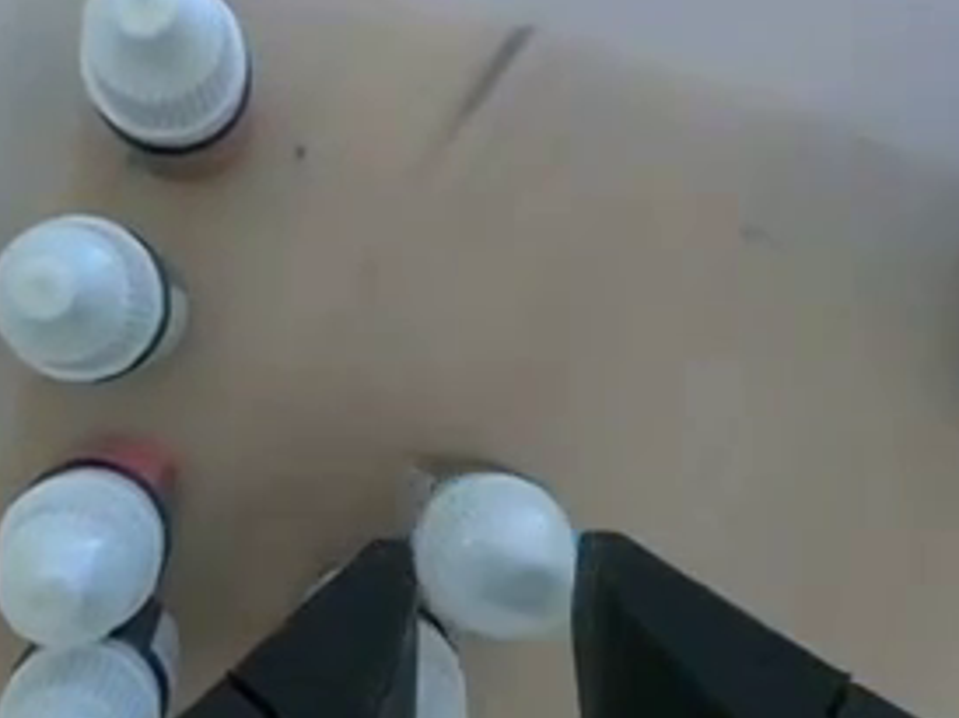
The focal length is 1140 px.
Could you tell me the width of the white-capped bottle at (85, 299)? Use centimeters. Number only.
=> 2
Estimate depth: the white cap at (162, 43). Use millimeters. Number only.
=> 111
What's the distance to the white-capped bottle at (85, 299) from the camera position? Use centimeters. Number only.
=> 11
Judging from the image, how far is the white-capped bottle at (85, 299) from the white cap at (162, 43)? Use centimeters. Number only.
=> 3
